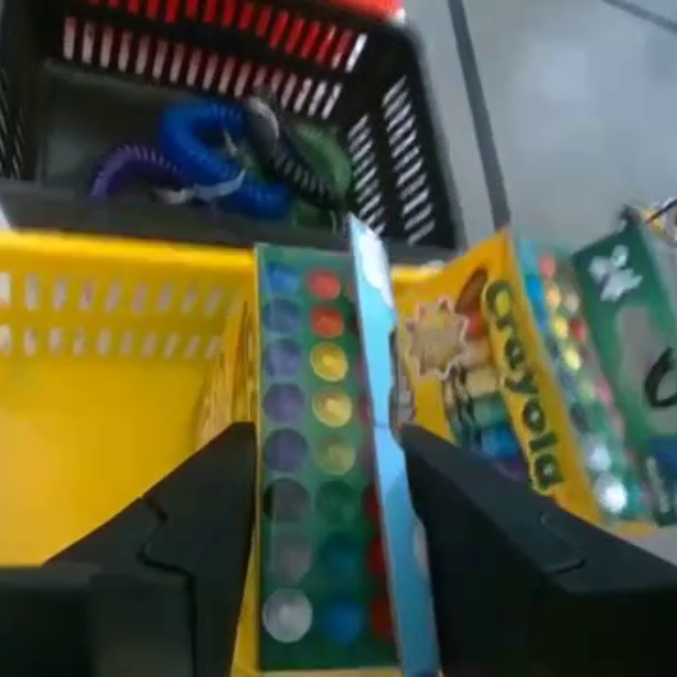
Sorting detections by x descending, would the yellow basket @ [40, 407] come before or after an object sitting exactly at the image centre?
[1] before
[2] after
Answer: 2
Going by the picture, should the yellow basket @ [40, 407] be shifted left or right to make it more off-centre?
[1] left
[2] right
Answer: 1
